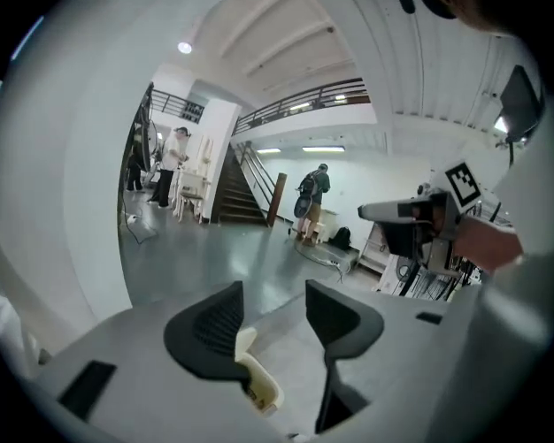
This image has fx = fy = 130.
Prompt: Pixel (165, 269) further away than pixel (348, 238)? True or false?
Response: false

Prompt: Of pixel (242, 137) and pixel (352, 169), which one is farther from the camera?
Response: pixel (242, 137)

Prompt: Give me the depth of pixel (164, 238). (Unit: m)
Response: about 1.20 metres

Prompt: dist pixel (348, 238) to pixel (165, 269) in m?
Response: about 3.30 metres

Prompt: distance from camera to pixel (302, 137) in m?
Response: about 3.06 metres

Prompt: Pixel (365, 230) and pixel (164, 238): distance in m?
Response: about 3.69 metres

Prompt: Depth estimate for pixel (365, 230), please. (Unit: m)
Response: about 2.80 metres

